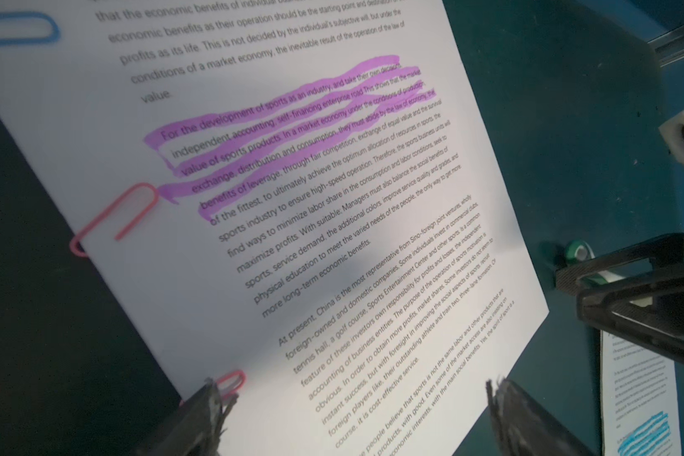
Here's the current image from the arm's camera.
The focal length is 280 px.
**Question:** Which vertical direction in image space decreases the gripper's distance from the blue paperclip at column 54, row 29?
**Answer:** up

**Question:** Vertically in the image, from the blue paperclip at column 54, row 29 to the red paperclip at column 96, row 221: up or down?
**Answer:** down

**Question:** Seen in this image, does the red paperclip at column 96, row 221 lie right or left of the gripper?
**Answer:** left

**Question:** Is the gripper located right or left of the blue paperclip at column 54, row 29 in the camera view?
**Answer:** right

